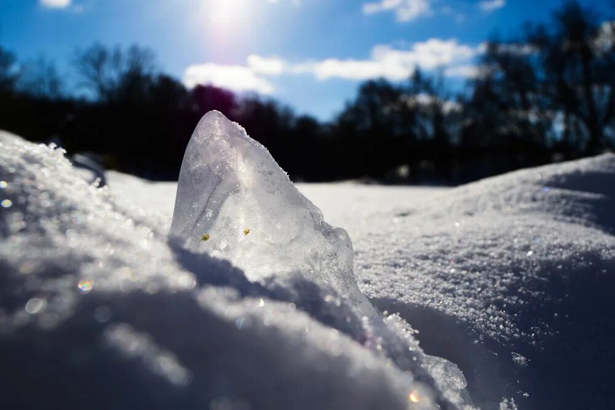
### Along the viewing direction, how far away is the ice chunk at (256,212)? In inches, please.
10.6 inches or so.

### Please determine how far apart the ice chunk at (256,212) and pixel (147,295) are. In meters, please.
Around 0.097 meters, point to point.

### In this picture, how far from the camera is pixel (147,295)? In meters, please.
0.180 meters, roughly.

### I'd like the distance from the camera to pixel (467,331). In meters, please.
Depth: 0.299 meters.

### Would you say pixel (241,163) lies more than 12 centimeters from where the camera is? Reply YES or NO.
YES.

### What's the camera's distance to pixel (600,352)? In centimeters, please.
29.8 centimeters, roughly.

